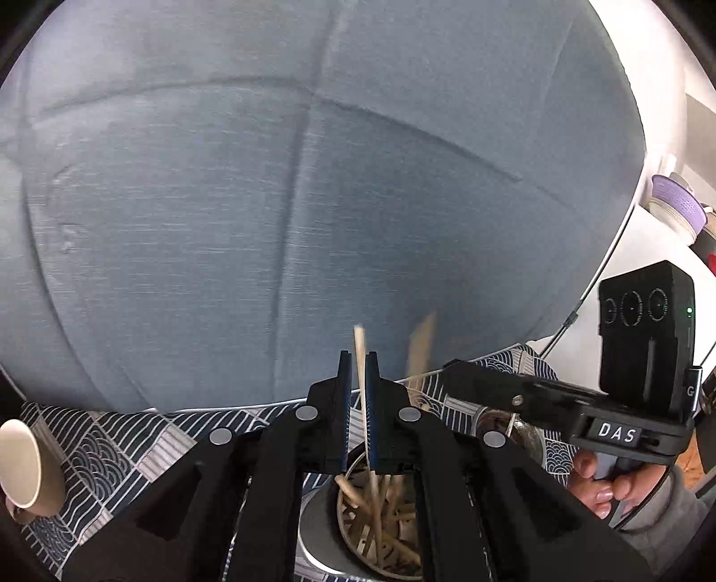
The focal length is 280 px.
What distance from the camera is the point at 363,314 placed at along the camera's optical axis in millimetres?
274

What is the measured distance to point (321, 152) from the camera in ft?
0.510

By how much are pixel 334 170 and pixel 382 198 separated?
0.044m

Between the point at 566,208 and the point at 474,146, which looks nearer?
the point at 474,146

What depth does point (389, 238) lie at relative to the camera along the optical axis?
22.1 cm

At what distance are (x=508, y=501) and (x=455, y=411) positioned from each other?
358 mm

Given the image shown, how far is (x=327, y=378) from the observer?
0.333m

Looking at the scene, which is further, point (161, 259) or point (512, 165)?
point (512, 165)

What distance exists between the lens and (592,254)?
1.410 feet

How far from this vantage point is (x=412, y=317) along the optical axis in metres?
0.309

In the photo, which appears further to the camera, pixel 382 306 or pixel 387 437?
pixel 382 306

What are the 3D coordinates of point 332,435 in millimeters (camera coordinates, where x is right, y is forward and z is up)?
(-8, 76, -44)

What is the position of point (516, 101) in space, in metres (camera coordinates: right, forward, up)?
(0.138, 0.167, 0.166)

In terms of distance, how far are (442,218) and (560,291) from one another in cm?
42.2

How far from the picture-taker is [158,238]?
0.483 ft

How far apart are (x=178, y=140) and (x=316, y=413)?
0.517 ft

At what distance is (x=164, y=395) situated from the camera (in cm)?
24.8
